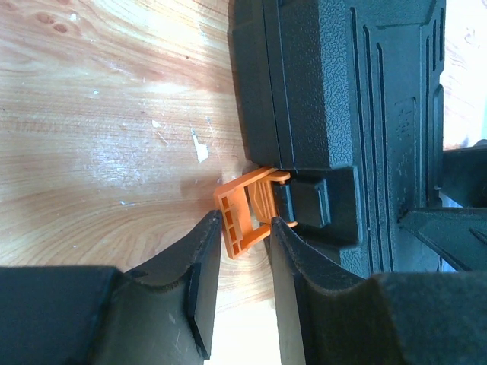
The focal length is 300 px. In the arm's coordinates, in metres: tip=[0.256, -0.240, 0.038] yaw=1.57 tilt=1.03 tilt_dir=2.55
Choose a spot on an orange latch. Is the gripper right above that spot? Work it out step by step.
Orange latch: at (240, 236)
Going straight down, the gripper lands at: (239, 220)
Offset right in the image ≈ 0.000 m
Offset up in the image ≈ -0.008 m
Image right, in the arm's axes = (cos(yaw), sin(yaw)) = (cos(1.57), sin(1.57)) = (0.001, 1.000)
Image up, in the arm's axes = (-sin(yaw), cos(yaw)) = (-1.000, 0.001)
Move = offset right × image right + offset up × image up = 0.000 × (0.001, 1.000) + (-0.008) × (-1.000, 0.001) = (0.008, 0.000) m
Target = tip + move = (0.256, -0.240) + (0.008, 0.000) = (0.264, -0.240) m
Distance to move = √(0.008² + 0.000²) = 0.008 m
Lined up (within 0.02 m)? 0.008 < 0.02, so yes
